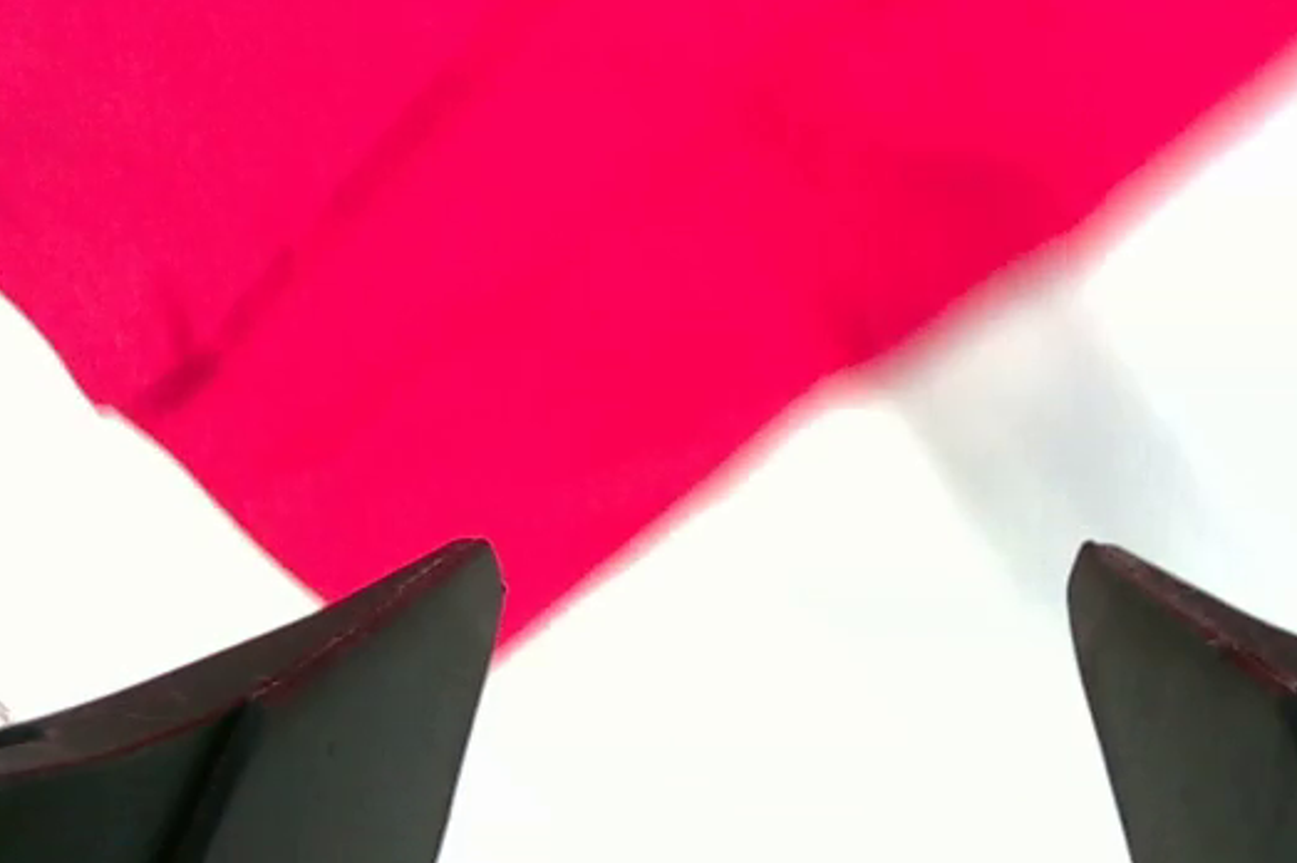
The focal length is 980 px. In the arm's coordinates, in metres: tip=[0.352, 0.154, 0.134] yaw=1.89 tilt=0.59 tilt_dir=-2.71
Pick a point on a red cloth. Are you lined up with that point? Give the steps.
Red cloth: at (455, 179)
Spot straight below the gripper: (821, 377)
Error right in the picture ≈ -0.099 m
Error up in the picture ≈ 0.054 m
Picture right, in the arm's axes = (cos(yaw), sin(yaw)) = (cos(1.89), sin(1.89)) = (-0.314, 0.949)
Picture up, in the arm's axes = (-sin(yaw), cos(yaw)) = (-0.949, -0.314)
Move = error right × picture right + error up × picture up = -0.099 × (-0.314, 0.949) + 0.054 × (-0.949, -0.314) = (-0.020, -0.111) m
Target = tip + move = (0.352, 0.154) + (-0.020, -0.111) = (0.332, 0.043) m
Distance to move = √((-0.020)² + (-0.111)²) = 0.113 m
Lined up (within 0.02 m)? 0.113 ≥ 0.02, so no
